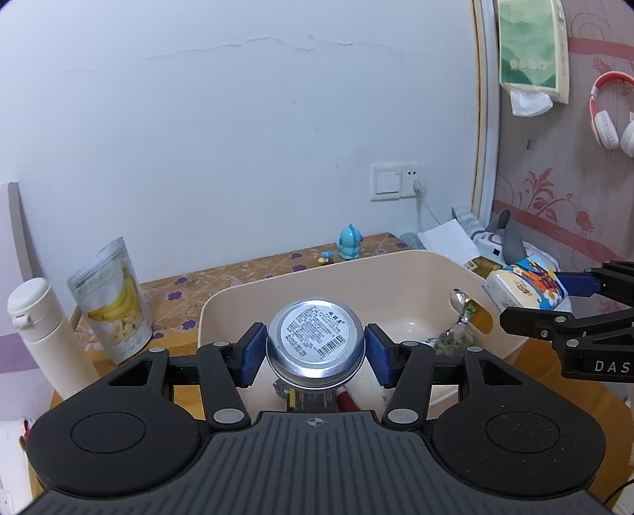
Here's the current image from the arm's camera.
Q: Could you check if pixel (299,125) is closer to the camera than 320 mm?
A: no
Q: Which one is farther, camera-wise: pixel (147,135) or pixel (195,449)? Answer in a sentence.
A: Of pixel (147,135) and pixel (195,449), the one with the larger depth is pixel (147,135).
Q: Find the depth of pixel (392,82). Measure in mm. Answer in a sentence.
A: The camera sees pixel (392,82) at a depth of 575 mm.
Q: Depth of pixel (102,292) from the viewer? Measure in mm. Answer in a sentence.
A: The depth of pixel (102,292) is 320 mm.
Q: What's the z-distance of pixel (363,9) from the camera? Measure in mm. Answer in a sentence.
A: The distance between the camera and pixel (363,9) comes out to 471 mm.
Q: Estimate depth: pixel (194,160). Measure in mm. Answer in a sentence.
A: The distance between the lens and pixel (194,160) is 498 mm.
